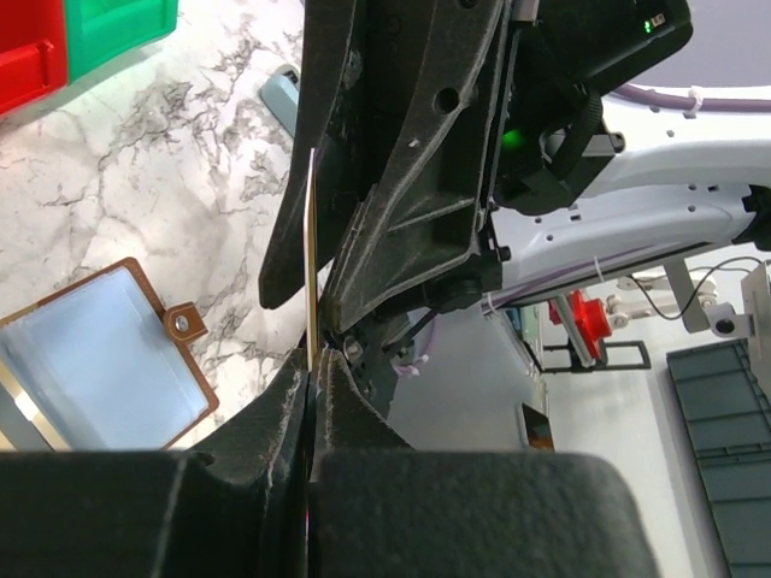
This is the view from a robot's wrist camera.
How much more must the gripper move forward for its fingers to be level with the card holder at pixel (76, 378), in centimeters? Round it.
5
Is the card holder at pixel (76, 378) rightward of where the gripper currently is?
No.
